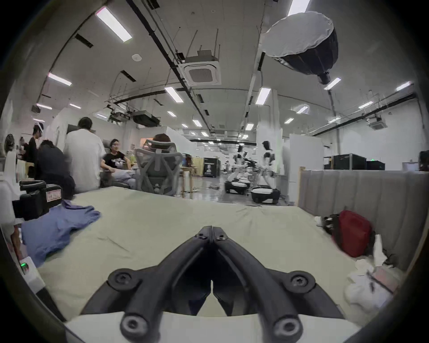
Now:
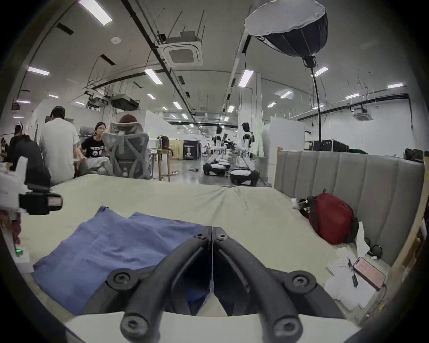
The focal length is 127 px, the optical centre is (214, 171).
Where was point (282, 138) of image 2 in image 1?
[302, 155]
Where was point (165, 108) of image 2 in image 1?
[185, 126]
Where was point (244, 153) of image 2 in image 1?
[265, 171]
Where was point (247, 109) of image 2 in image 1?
[265, 127]
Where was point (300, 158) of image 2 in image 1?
[322, 177]
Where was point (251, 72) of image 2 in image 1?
[268, 90]
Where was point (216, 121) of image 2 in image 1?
[234, 139]
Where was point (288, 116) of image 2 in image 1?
[306, 131]
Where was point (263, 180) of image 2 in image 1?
[284, 198]
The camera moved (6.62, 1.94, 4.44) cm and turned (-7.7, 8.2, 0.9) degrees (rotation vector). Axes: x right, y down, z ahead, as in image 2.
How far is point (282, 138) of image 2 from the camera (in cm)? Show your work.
Match in image 1: (302, 155)
Lens distortion: too large to triangulate
Estimated depth ~ 280.5 cm
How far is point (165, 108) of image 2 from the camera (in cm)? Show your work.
Match in image 1: (185, 126)
Lens distortion: too large to triangulate
Estimated depth ~ 697.5 cm
